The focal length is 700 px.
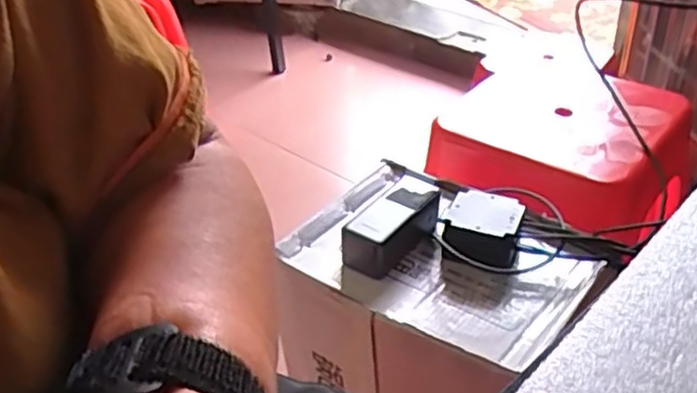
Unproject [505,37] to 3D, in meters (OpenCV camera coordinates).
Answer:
(0.435, -0.437, 1.940)

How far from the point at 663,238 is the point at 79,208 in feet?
0.776

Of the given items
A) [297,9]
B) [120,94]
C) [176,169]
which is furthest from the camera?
[297,9]

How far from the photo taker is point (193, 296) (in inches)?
8.43

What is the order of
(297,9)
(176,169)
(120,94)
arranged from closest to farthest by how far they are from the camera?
(120,94) → (176,169) → (297,9)

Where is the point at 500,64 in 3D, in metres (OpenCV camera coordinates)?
(0.410, -0.357, 1.894)

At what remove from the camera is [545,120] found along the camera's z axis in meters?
1.750

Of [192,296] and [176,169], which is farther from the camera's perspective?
[176,169]

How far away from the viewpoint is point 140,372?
0.168 metres

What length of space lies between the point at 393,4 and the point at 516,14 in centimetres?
39.3

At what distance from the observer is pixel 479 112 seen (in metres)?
1.947

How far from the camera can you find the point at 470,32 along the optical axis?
1973 millimetres

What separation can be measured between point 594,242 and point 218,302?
1.927 feet

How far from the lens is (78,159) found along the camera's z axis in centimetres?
23.9

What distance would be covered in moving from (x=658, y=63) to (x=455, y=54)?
0.639 metres

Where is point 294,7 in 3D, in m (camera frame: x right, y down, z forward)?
(-0.166, -0.591, 2.246)

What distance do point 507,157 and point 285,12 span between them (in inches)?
56.73

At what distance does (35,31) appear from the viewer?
21.7cm

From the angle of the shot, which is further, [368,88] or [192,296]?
[368,88]

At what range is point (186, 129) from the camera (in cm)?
27.1

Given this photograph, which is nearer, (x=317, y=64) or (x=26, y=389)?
(x=26, y=389)

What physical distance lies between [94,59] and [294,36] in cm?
204.3

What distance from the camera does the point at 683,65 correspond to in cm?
144.3
